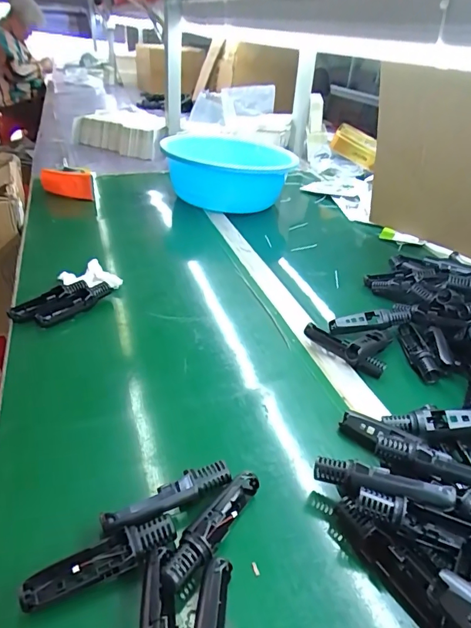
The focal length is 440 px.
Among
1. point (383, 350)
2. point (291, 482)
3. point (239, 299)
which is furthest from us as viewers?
point (239, 299)

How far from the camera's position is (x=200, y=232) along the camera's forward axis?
1.030m

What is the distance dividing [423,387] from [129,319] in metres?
0.439

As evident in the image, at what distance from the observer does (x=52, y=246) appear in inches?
45.03

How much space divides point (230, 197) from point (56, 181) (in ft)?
1.492

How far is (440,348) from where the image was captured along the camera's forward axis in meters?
0.626

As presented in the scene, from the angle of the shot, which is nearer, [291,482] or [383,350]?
[291,482]

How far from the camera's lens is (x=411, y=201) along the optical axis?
3.485 ft

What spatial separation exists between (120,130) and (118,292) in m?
0.864

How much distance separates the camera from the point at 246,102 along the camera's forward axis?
1551 mm

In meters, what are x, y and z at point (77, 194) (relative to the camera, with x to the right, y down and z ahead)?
(-0.405, -0.306, 1.117)

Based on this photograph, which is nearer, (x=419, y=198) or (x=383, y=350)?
(x=383, y=350)

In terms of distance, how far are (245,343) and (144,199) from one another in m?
0.659

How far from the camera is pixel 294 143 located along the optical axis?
147.5 centimetres

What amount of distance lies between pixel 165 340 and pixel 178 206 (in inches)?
22.26

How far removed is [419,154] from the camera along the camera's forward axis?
957 millimetres

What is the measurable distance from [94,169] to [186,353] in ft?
3.436

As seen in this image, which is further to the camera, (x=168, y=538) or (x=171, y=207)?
(x=171, y=207)

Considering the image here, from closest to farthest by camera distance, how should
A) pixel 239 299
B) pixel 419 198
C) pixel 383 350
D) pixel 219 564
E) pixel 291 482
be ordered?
pixel 219 564, pixel 291 482, pixel 383 350, pixel 239 299, pixel 419 198

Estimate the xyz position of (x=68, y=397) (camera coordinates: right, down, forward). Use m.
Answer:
(-0.204, 0.102, 0.532)

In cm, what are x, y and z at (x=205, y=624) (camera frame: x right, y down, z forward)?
(-2.1, 22.3, 31.3)

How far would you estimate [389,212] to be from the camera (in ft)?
3.555

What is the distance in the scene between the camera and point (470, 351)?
2.036 feet
